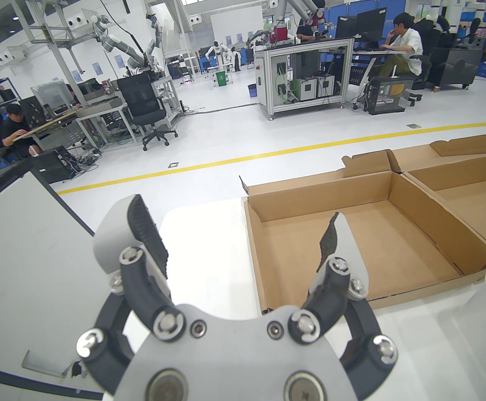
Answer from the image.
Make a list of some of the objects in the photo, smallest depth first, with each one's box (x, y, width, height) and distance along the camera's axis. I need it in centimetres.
1. open cardboard box: [244, 151, 242, 159]; 29.6 cm
2. black computer monitor: [357, 7, 30, 34]; 221.8 cm
3. white desk: [353, 50, 54, 56]; 244.4 cm
4. black computer monitor: [335, 16, 23, 22]; 258.4 cm
5. black office chair: [117, 73, 61, 78]; 290.9 cm
6. black armchair: [401, 55, 31, 52]; 292.6 cm
7. blue trash bin: [248, 84, 9, 14]; 407.6 cm
8. whiteboard: [211, 5, 52, 40]; 495.0 cm
9. green trash bin: [216, 71, 11, 16]; 554.4 cm
10. white desk: [206, 63, 27, 23]; 583.6 cm

